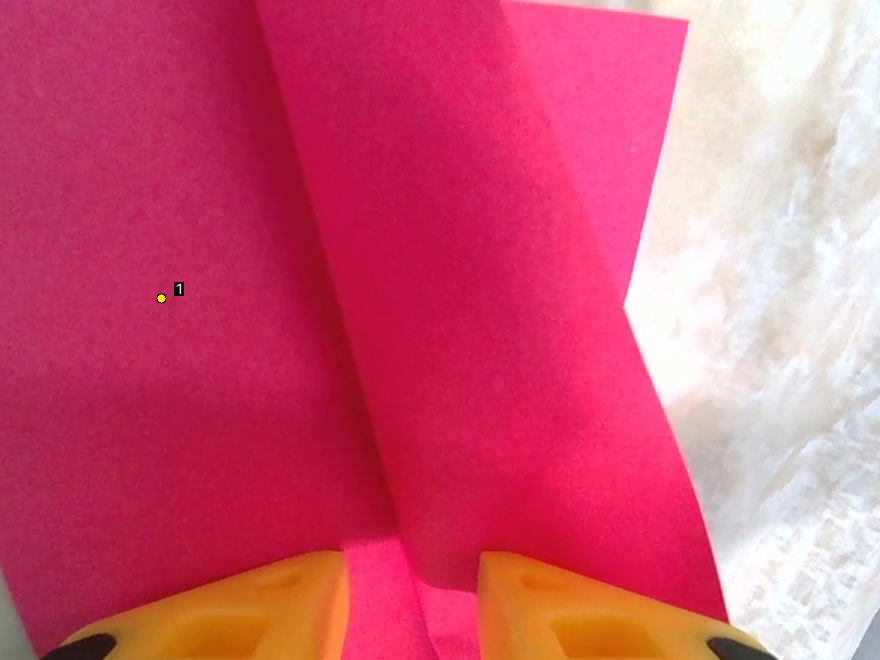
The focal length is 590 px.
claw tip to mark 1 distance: 5.8 cm.
